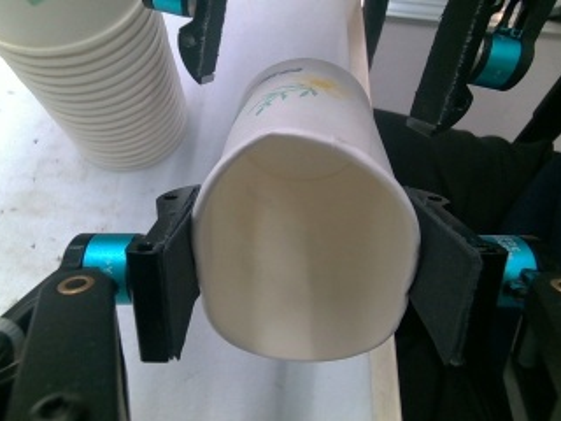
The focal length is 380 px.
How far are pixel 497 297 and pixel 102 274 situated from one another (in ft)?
0.246

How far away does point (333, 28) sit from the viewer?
0.277m

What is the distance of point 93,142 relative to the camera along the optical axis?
0.198 m

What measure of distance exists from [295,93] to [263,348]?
0.064 m

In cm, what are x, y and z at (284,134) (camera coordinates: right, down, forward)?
(0.1, -1.6, 7.8)

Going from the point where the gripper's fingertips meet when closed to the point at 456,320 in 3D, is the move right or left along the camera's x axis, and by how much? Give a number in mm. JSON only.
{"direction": "right", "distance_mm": 30}

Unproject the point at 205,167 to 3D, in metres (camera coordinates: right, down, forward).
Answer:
(-0.045, -0.026, 0.228)

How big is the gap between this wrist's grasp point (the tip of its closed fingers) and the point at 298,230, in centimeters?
1.0

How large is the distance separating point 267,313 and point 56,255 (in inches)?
6.30

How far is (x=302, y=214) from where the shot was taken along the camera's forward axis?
0.130 meters

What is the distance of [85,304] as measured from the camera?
63mm

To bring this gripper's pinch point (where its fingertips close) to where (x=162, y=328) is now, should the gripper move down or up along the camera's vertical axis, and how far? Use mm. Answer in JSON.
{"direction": "down", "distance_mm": 17}

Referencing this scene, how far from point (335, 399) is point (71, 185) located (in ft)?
0.617

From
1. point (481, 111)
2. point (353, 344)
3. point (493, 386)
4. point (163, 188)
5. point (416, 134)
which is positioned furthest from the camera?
point (481, 111)

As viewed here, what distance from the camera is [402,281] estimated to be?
91 mm

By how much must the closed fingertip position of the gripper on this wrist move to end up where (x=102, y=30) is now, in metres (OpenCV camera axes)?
(-0.073, -0.077, 0.029)

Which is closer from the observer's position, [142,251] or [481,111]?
[142,251]

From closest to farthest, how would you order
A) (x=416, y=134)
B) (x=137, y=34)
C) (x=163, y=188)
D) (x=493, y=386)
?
1. (x=137, y=34)
2. (x=163, y=188)
3. (x=493, y=386)
4. (x=416, y=134)

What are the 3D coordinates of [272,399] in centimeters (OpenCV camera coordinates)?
(-0.4, 9.1, 18.3)

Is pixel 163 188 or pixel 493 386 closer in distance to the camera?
pixel 163 188

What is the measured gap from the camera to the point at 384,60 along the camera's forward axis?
3.311 ft

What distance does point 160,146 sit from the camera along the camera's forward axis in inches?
8.60

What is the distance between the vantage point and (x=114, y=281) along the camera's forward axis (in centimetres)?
7.5

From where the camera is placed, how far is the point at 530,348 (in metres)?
0.068

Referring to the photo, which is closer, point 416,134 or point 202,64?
point 202,64

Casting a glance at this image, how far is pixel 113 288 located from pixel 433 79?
0.103 m

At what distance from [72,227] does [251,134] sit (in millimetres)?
174
